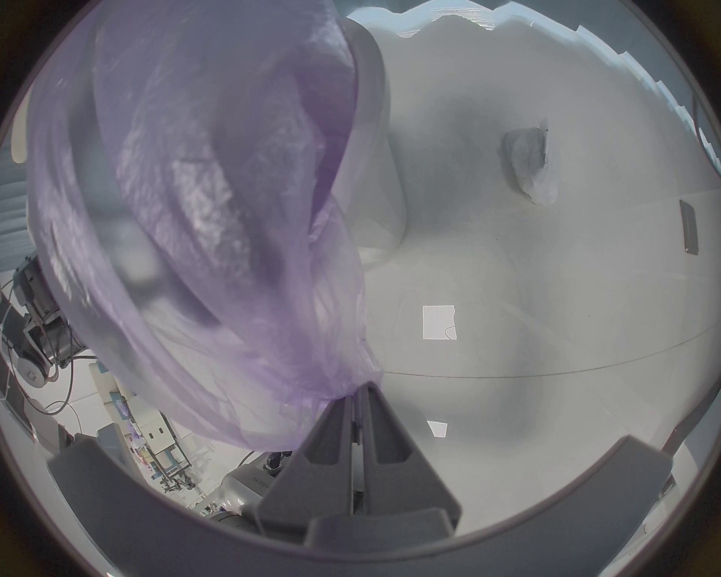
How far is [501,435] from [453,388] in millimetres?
152

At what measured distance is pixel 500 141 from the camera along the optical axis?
8.53 inches

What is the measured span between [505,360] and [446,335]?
0.107 m

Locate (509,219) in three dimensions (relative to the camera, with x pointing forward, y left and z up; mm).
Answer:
(232, -216, 101)

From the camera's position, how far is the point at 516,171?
0.668 ft

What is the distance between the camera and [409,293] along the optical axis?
0.974 ft

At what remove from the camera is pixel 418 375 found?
12.01 inches

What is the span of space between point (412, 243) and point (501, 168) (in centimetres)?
18.4

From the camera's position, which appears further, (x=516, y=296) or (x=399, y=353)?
(x=399, y=353)

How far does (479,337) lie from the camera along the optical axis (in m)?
0.266

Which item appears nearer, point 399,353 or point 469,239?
point 469,239

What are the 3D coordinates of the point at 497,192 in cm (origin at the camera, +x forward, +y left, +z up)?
(23.2, -20.2, 14.3)

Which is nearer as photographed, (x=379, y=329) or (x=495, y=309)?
(x=495, y=309)

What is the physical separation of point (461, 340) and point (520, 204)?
22.3 cm

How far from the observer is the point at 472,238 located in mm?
255

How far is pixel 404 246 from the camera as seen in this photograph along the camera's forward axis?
0.956 feet

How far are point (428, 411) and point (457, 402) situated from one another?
0.178ft

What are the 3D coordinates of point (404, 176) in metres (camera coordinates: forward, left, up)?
(0.279, -0.071, 0.178)

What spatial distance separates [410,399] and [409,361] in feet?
0.246

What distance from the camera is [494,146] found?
0.222 m

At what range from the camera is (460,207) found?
0.837 feet
